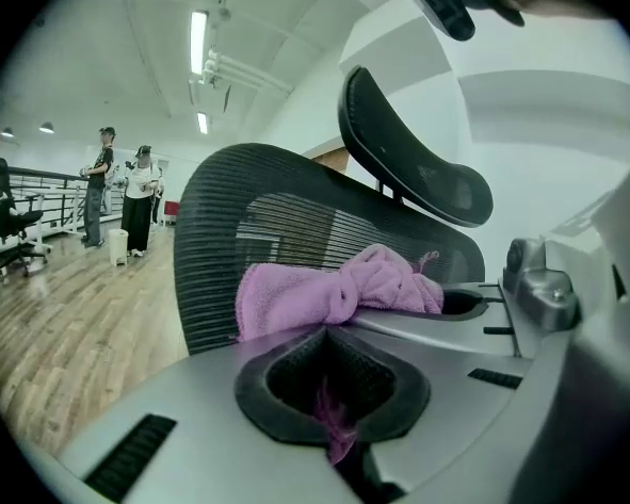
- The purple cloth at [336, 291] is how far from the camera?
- 11.0 cm from the camera.
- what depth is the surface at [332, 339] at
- About 9.3 cm from the camera.
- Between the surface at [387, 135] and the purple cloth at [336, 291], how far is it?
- Around 16.2 cm.
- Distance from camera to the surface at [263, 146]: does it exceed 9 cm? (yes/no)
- Yes.
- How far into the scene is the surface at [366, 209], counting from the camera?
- It's roughly 17.4 cm from the lens.
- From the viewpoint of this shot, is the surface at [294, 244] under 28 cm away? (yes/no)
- Yes.
